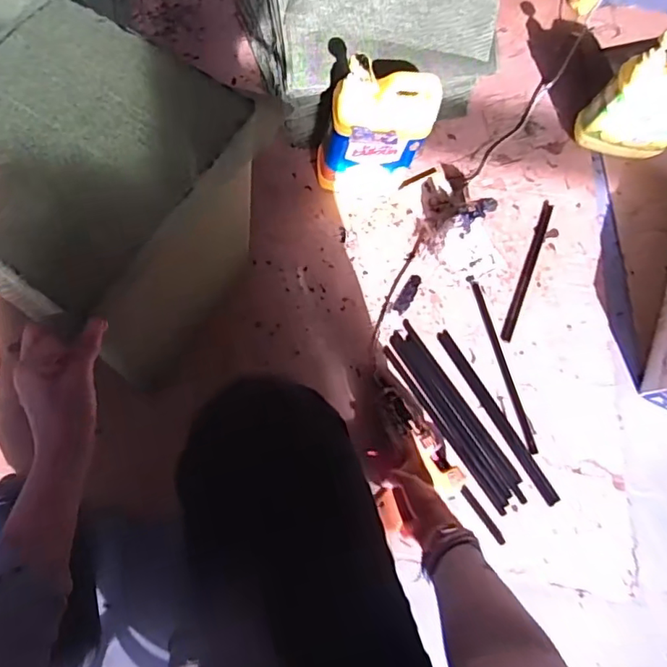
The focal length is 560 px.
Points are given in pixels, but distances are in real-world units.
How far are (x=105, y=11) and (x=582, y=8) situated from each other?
0.954 meters

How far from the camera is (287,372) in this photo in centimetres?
88.1

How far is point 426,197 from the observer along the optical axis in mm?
985

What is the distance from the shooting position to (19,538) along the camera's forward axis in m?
0.377

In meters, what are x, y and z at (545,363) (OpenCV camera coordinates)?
(0.317, 0.034, 0.955)

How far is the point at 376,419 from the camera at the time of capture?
2.871ft

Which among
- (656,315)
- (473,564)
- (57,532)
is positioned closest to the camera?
(57,532)

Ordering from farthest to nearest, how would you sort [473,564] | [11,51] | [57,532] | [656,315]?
[656,315] > [473,564] > [11,51] > [57,532]

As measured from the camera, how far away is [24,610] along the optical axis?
0.366 meters

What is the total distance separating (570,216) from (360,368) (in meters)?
0.465

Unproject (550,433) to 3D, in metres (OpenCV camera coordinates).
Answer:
(0.307, 0.135, 0.922)

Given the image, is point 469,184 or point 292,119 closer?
point 292,119

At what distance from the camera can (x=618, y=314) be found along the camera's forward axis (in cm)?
99.5

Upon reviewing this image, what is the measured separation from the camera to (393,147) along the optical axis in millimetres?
838

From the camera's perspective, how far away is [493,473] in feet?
2.928

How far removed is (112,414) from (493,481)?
1.824ft

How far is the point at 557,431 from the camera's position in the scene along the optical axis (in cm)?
92.5

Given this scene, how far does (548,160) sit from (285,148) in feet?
1.564

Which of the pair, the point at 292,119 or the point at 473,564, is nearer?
the point at 473,564

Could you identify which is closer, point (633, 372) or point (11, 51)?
point (11, 51)

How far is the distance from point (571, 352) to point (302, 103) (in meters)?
0.580

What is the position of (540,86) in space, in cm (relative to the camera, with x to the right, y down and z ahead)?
(38.7, -48.3, 108.6)

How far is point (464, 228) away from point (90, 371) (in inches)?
27.42
